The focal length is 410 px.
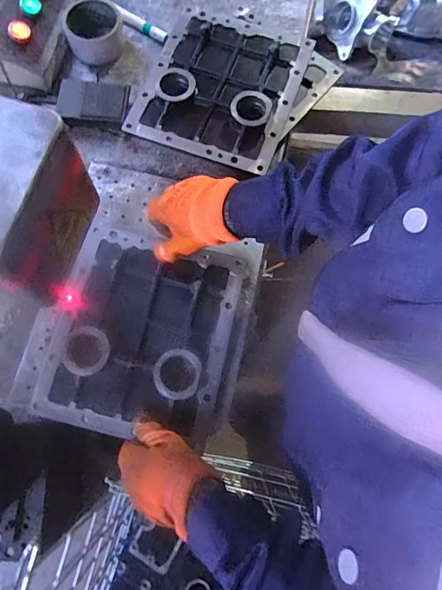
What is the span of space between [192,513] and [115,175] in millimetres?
439

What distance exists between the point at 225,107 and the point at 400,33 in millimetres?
702

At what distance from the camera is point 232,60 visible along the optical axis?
1.944 ft

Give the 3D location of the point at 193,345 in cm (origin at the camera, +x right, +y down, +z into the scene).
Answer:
(-3.4, 6.2, 50.2)

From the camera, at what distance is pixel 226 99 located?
571 mm

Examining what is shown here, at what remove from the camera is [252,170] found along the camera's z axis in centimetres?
54.9

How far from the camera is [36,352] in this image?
0.511 meters

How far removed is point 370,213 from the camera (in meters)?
0.355

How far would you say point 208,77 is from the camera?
0.581 metres

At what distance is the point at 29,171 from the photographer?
0.709 feet

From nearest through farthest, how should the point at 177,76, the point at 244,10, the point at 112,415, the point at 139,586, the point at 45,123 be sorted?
the point at 45,123 → the point at 112,415 → the point at 177,76 → the point at 244,10 → the point at 139,586

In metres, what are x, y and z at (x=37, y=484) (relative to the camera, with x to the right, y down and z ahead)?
(-0.402, 0.413, 0.893)

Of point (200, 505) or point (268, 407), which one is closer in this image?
point (200, 505)

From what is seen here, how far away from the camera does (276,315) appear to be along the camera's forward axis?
1.131 metres

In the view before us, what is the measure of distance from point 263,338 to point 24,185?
0.967 m

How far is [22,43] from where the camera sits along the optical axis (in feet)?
1.898

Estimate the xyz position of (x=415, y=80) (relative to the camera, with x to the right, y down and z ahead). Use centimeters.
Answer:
(46.5, -51.5, 99.4)

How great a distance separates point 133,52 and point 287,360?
0.825 metres

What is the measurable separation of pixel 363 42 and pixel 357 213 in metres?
0.826

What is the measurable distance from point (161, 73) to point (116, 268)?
0.299m

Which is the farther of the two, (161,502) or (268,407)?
(268,407)

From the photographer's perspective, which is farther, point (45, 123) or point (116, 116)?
point (116, 116)

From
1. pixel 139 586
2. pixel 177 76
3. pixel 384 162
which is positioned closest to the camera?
pixel 384 162
